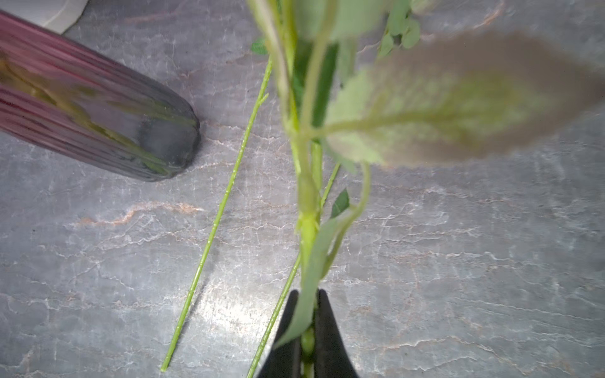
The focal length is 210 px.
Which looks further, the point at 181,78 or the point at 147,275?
the point at 181,78

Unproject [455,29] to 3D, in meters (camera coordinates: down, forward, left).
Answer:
(-0.168, 0.246, -0.177)

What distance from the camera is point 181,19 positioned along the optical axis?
292 millimetres

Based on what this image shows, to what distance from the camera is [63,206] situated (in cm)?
28.0

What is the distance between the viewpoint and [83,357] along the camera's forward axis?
0.830 feet

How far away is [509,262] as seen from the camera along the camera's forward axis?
0.697 feet

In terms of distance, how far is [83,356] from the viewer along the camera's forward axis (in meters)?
0.253

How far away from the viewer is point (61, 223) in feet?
0.911

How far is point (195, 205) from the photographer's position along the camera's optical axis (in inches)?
10.16

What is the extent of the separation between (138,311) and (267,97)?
0.280m

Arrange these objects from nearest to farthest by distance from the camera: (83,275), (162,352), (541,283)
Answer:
(541,283), (162,352), (83,275)

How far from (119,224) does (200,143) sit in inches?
5.51

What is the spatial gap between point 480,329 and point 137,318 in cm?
37.4

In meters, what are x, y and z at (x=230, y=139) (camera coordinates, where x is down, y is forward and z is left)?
(-0.053, 0.263, 0.090)

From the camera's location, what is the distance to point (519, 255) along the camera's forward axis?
21.2cm

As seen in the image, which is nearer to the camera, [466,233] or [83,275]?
[466,233]

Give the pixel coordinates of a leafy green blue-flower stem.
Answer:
(308, 226)

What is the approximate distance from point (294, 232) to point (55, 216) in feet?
1.052
